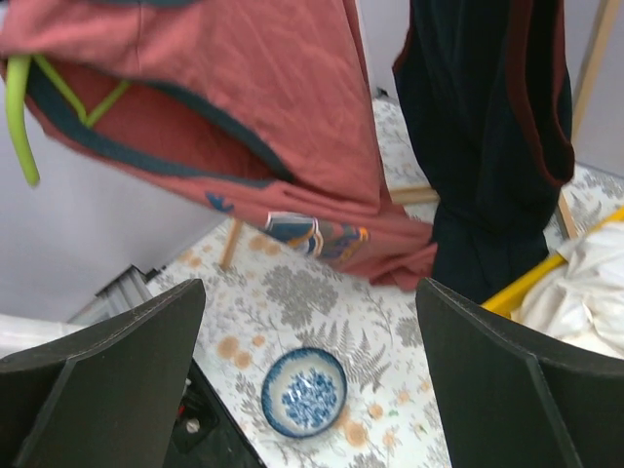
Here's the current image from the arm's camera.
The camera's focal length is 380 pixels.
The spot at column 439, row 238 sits 58.7 centimeters from the camera.
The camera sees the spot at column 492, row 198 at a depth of 50.4 centimeters.
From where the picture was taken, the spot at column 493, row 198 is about 50.3 centimeters away.
